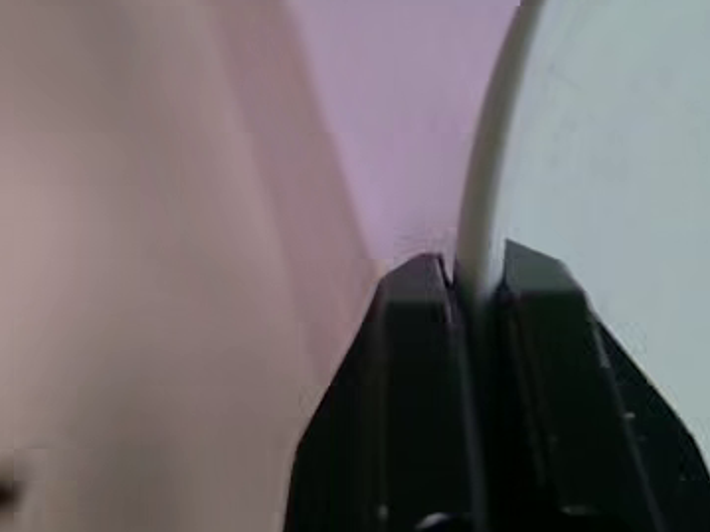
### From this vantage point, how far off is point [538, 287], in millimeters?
78

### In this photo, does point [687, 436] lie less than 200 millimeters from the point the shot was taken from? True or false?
True.

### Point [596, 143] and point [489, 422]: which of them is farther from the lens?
point [596, 143]

